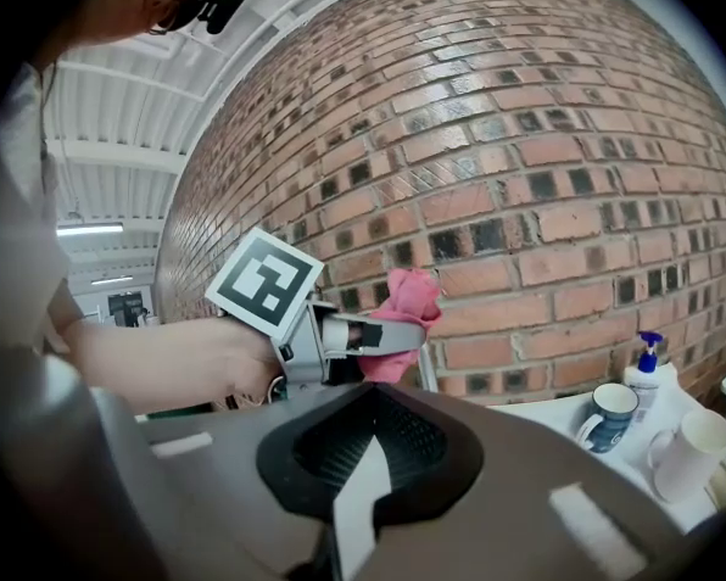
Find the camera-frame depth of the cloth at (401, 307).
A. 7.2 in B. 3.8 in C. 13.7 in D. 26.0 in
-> A.
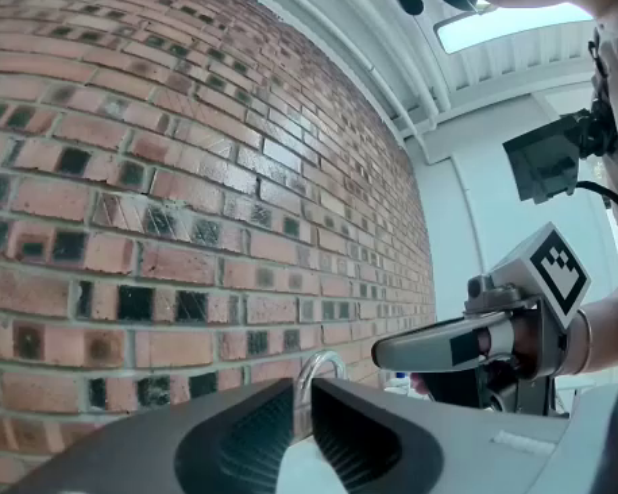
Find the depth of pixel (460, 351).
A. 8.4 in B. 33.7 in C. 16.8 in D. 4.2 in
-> D.
